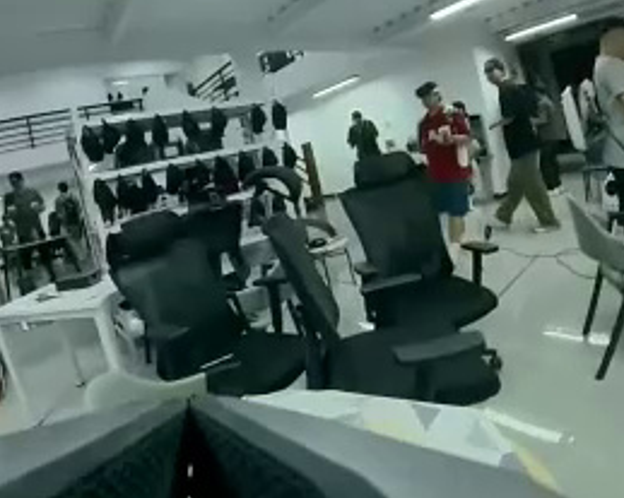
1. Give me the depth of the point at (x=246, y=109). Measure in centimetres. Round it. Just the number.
297
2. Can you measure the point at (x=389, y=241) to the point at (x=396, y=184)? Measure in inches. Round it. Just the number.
12
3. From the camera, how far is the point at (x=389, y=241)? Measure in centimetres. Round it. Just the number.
191
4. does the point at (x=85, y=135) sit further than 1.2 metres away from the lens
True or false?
True.
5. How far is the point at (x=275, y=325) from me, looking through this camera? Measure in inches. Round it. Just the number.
63
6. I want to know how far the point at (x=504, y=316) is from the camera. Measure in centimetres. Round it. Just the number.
234
